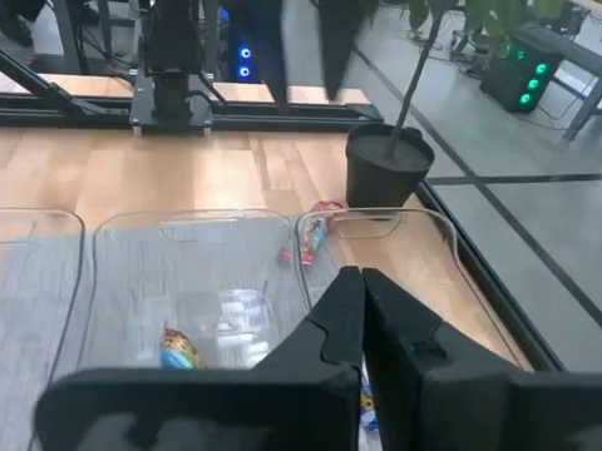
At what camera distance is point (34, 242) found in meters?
0.46

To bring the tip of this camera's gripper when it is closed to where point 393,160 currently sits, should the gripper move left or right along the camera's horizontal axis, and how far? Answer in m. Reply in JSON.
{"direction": "right", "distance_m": 0.109}

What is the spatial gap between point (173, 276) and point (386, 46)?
391.6 cm

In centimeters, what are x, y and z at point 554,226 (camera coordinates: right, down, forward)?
(134.5, 0.3, 208.5)

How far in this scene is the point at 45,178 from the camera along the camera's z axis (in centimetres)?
54.3

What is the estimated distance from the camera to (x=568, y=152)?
9.115ft

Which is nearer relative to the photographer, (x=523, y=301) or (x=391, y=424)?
(x=391, y=424)

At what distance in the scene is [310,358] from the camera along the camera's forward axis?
0.06 metres

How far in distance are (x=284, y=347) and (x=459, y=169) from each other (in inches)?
99.31

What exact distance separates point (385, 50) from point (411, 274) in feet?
12.20

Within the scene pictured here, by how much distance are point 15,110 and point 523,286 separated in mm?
1820

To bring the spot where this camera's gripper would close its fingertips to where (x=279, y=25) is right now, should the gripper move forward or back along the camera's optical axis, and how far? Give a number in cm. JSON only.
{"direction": "forward", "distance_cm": 13.8}

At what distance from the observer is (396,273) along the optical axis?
0.50 m

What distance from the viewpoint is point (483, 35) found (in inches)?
15.00

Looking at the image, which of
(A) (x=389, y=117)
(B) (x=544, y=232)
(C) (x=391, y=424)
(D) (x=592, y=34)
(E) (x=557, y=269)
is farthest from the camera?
(D) (x=592, y=34)

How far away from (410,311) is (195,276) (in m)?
0.41

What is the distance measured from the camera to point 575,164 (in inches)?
104.59

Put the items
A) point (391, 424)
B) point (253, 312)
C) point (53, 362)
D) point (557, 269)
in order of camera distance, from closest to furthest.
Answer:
point (391, 424) < point (53, 362) < point (253, 312) < point (557, 269)

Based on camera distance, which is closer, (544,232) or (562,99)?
(544,232)

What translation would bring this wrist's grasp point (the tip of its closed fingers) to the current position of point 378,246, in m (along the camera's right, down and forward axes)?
(0.088, 0.010, 0.428)

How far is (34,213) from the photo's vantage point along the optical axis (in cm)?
49.5

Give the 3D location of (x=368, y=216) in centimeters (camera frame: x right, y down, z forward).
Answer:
(9.6, -1.4, 57.4)

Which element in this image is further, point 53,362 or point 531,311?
point 531,311

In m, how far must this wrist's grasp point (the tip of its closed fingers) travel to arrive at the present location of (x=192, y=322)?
0.34

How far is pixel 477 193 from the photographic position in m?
2.22

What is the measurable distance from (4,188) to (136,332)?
0.29 m

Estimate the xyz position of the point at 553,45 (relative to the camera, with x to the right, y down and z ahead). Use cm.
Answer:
(190.4, -135.5, 294.7)
